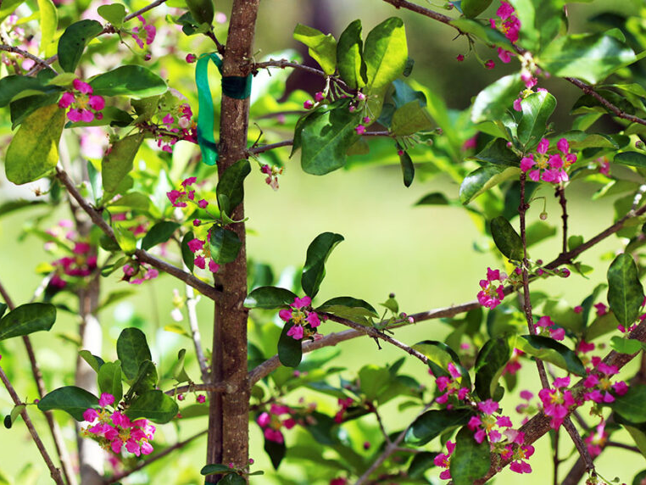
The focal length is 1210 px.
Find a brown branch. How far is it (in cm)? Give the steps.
Position in the image: (139, 252)
Edges: (56, 177), (217, 298)
Apparent size = sqrt((217 - 56)^2 + (298 - 177)^2) = 201 px
True size: about 13.3 cm
Distance from the camera = focal length * true size / apparent size = 1210 * 13.3 / 201 = 80.1 cm
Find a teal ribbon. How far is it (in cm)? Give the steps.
Position in the image: (207, 103)
Edges: (203, 162), (220, 59)
Apparent size = sqrt((220 - 203)^2 + (162 - 59)^2) = 104 px
True size: about 6.6 cm
Distance from the camera = focal length * true size / apparent size = 1210 * 6.6 / 104 = 76.8 cm
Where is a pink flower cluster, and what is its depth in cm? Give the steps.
Position in the image: (118, 429)
Edges: (84, 411), (152, 447)
Apparent size = sqrt((152 - 84)^2 + (447 - 411)^2) = 77 px
True size: about 4.5 cm
Distance from the camera = focal length * true size / apparent size = 1210 * 4.5 / 77 = 70.7 cm
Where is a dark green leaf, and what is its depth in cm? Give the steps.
Position in the image: (35, 146)
Edges: (15, 183), (57, 105)
Apparent size = sqrt((57 - 15)^2 + (183 - 105)^2) = 89 px
True size: about 5.0 cm
Distance from the camera = focal length * true size / apparent size = 1210 * 5.0 / 89 = 68.0 cm
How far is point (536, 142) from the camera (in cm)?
70.8
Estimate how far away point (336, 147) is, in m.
0.682
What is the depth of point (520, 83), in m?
0.705
